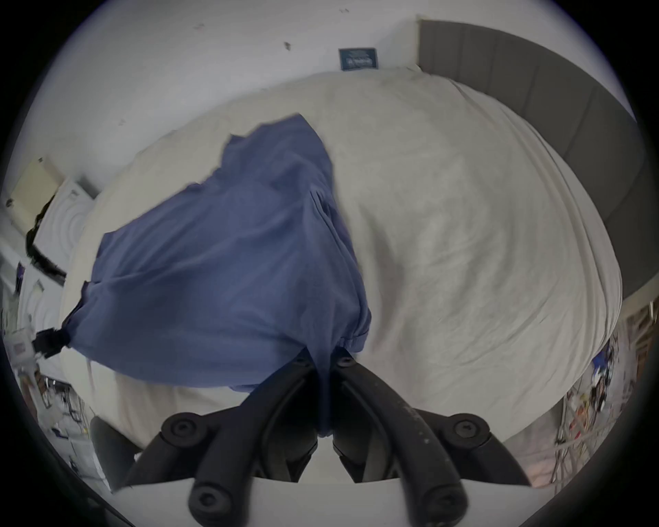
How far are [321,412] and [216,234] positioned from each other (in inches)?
8.81

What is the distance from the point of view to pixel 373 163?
230 mm

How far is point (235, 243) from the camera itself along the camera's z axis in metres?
0.201

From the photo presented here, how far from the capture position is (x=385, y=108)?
0.296m

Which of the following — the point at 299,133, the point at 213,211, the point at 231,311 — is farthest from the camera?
the point at 299,133

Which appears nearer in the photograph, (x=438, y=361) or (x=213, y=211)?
(x=438, y=361)

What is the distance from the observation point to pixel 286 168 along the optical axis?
0.230 m

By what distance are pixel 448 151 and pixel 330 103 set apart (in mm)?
279

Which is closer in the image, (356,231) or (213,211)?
(356,231)

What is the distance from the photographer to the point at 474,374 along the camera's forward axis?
12.4cm

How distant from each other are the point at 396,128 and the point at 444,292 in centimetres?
26.9

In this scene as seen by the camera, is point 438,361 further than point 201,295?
No

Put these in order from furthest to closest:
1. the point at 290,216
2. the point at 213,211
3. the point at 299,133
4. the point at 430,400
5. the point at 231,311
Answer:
the point at 299,133 → the point at 213,211 → the point at 290,216 → the point at 231,311 → the point at 430,400

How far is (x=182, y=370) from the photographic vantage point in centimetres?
15.5

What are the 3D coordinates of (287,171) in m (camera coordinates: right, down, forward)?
(-0.055, -0.120, 0.229)

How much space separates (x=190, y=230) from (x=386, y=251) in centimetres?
25.5

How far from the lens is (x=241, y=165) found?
0.856 ft

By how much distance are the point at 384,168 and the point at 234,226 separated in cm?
20.0

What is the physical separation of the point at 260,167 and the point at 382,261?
0.700 feet

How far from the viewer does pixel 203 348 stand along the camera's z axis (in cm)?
16.4

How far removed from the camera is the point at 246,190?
0.234m

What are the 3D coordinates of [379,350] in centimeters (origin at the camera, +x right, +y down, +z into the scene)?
(4.1, 7.2, 14.8)

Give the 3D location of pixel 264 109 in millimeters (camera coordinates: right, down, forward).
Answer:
(-172, -409, 389)
